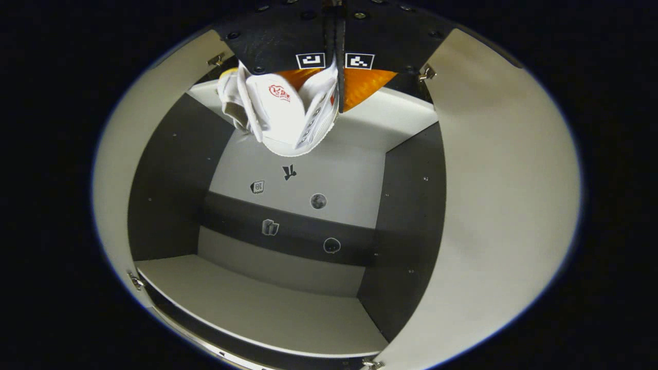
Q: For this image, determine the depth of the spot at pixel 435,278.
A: 119 mm
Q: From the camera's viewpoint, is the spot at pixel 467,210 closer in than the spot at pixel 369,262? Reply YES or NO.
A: YES
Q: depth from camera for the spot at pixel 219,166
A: 384 mm
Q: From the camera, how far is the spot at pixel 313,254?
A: 332 mm
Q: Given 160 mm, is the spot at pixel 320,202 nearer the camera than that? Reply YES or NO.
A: NO
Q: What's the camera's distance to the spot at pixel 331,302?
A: 280 mm
